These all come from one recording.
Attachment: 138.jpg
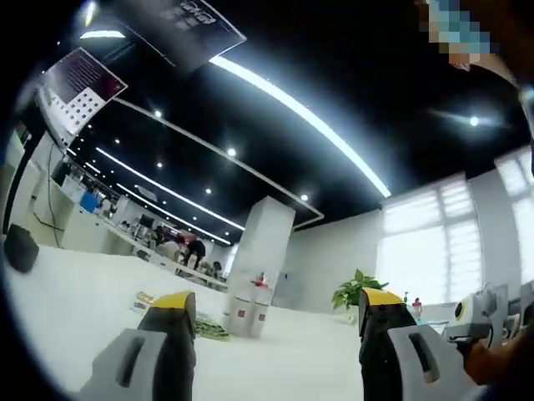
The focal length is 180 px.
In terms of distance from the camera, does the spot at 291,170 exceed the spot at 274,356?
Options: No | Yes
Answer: Yes
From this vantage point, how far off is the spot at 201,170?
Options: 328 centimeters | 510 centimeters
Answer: 328 centimeters
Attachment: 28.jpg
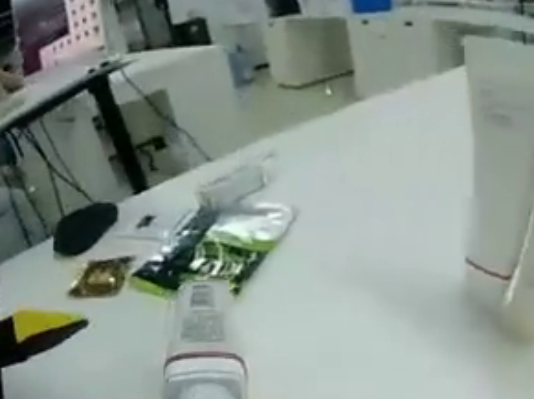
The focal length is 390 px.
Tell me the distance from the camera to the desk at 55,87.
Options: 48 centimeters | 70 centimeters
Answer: 48 centimeters
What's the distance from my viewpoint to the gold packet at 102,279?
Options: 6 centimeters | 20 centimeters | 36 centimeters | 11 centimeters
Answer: 36 centimeters
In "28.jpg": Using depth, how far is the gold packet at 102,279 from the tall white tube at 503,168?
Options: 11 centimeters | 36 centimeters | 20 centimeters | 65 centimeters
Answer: 36 centimeters
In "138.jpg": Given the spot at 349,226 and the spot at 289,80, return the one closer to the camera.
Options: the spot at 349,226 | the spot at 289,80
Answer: the spot at 289,80
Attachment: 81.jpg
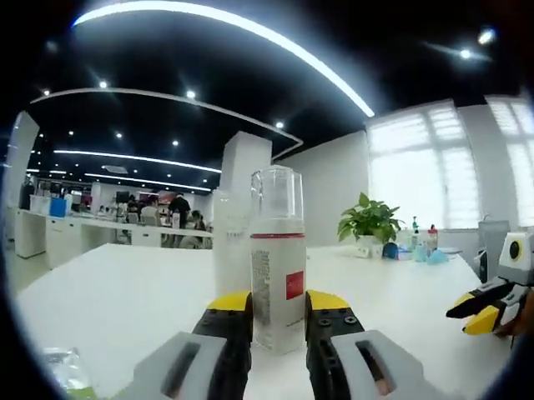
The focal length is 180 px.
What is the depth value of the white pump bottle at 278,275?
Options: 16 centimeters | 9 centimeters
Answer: 9 centimeters
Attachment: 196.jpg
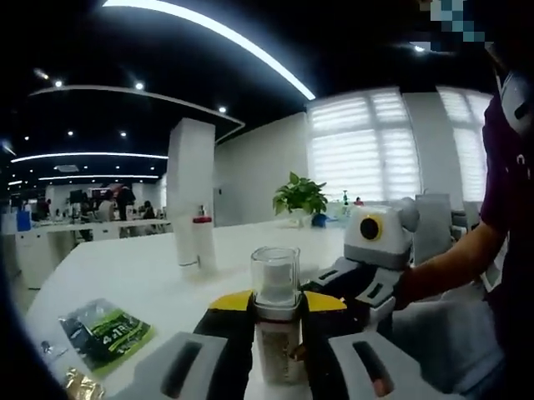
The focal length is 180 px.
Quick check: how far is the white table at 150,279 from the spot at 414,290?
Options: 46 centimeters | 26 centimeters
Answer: 46 centimeters
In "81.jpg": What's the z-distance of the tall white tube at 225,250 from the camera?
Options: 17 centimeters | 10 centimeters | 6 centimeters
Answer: 17 centimeters
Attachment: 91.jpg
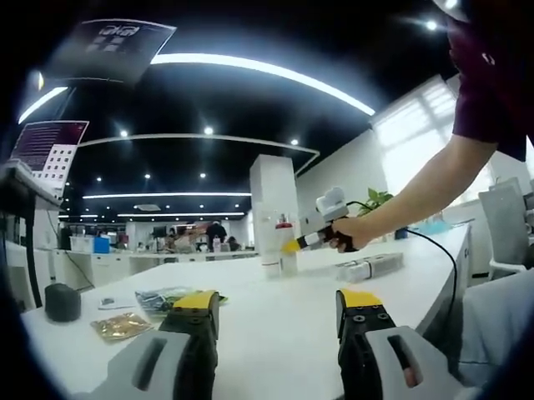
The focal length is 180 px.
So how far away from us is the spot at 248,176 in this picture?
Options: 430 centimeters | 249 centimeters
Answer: 430 centimeters
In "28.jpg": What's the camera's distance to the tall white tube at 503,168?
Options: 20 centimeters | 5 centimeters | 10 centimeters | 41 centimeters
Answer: 20 centimeters
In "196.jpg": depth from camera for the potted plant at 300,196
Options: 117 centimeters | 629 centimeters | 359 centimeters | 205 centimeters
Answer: 117 centimeters
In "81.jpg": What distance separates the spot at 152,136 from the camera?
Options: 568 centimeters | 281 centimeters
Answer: 281 centimeters
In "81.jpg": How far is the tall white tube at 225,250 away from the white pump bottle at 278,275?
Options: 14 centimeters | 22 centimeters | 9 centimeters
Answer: 9 centimeters
